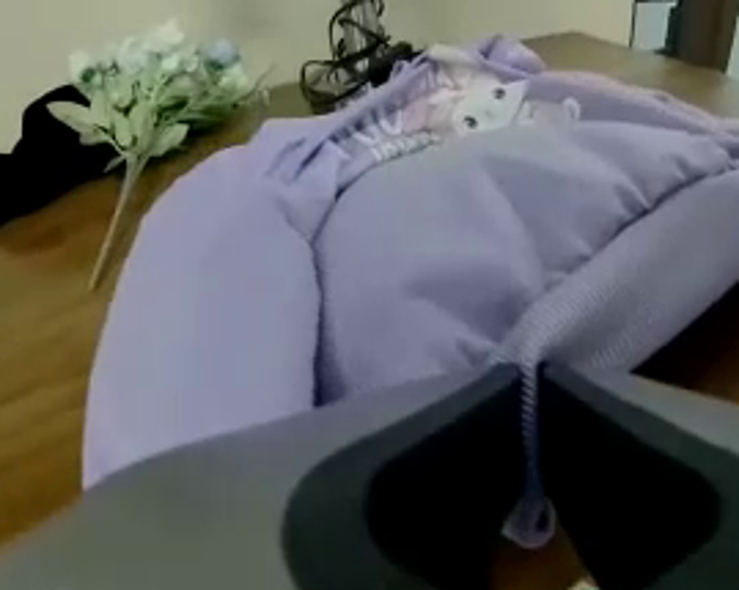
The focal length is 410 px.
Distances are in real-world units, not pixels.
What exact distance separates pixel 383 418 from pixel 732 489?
6.4cm

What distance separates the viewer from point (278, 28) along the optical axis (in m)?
0.49

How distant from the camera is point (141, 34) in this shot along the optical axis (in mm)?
448

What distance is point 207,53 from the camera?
1.320 feet

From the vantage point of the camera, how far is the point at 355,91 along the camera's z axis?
16.20 inches

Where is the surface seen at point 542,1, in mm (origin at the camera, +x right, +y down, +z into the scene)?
(278, -511, 557)

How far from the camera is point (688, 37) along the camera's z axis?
32.69 inches

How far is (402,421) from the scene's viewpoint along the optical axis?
0.288 feet

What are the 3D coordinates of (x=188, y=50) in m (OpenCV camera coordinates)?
(-0.194, -0.222, 0.374)

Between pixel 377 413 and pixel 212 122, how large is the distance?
449 millimetres

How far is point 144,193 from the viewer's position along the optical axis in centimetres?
37.4

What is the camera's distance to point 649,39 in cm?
83.8

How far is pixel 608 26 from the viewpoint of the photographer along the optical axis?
625 millimetres

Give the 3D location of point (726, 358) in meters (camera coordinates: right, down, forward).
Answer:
(0.155, 0.041, 0.148)
